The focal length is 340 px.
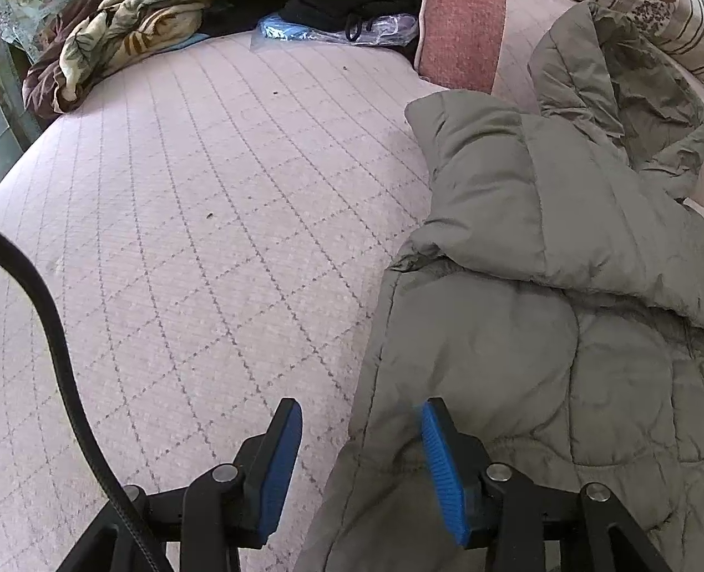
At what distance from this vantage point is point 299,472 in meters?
0.137

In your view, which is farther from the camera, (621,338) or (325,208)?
(325,208)

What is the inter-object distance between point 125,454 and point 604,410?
0.246 metres

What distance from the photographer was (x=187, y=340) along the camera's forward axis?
0.168 metres

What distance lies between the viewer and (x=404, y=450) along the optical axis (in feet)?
0.361

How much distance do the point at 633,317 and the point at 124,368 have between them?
0.311 meters

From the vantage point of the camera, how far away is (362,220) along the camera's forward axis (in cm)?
22.4

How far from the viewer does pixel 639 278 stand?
14.4cm

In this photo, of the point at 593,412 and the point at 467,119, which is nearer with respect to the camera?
the point at 593,412

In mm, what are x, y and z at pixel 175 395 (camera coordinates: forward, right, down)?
(150, -90, 54)

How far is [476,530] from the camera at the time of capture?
2.23 inches

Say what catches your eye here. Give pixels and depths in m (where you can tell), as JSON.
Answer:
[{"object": "crumpled patterned blanket", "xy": [132, 25]}, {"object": "pink quilted bed cover", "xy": [171, 258], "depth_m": 0.198}, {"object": "grey-green padded coat", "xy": [558, 336], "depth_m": 0.148}]

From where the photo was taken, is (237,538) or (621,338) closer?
(237,538)

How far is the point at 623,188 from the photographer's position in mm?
178

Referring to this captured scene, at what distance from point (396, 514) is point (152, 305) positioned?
171 millimetres

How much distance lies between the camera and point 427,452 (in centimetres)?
10.0

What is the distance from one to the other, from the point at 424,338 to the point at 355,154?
185 mm

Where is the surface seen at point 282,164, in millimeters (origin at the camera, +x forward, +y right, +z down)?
(253, -55, -96)
